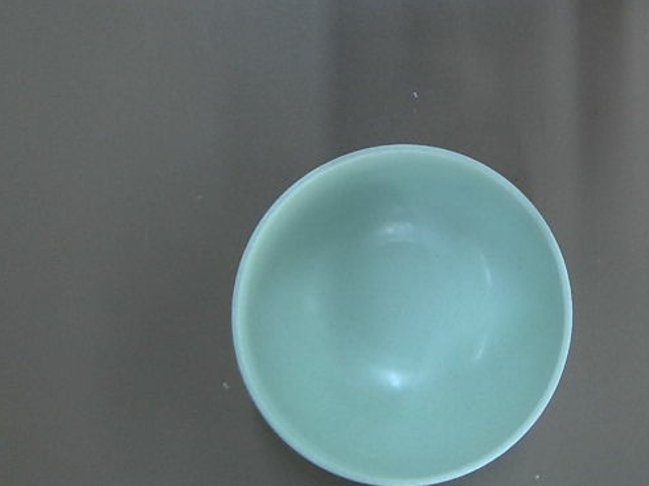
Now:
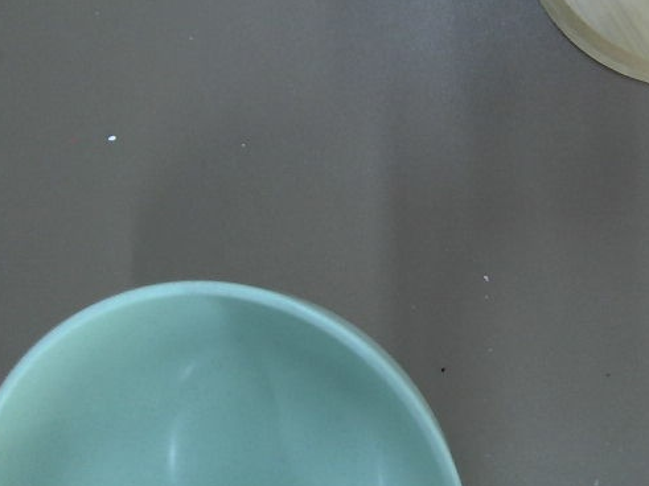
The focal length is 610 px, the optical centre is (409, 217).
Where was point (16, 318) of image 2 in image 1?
out of view
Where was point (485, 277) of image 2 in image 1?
[415, 94]
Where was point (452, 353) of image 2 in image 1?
hidden
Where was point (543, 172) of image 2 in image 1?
[468, 3]
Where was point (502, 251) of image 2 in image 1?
[430, 71]
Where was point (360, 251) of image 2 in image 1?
[303, 68]
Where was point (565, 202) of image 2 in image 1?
[485, 30]
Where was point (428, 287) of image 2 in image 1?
[364, 101]
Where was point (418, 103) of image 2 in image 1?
out of view
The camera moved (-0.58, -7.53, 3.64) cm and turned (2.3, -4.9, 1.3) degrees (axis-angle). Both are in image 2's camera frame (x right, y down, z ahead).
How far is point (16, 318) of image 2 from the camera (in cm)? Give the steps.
Match in image 1: out of view, so can't triangulate
Estimated depth ≈ 27.8 cm
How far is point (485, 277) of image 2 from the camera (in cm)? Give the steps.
Match in image 1: (415, 94)
Lens distortion: small
Corrected for the turn = (415, 94) rotated by (-2.3, 4.9, -1.3) degrees = (465, 118)
Parallax in y = 118 - 277 = -159 px
Pixels from centre = 118 - 217 = -99 px
Depth = (focal length * move down - pixels from centre * move ahead) / parallax = (610 * (-7.53) - (-99) * 3.64) / (-159) = (-4593.3 - (-360.36)) / (-159) = -4232.94 / (-159) = 26.6 cm
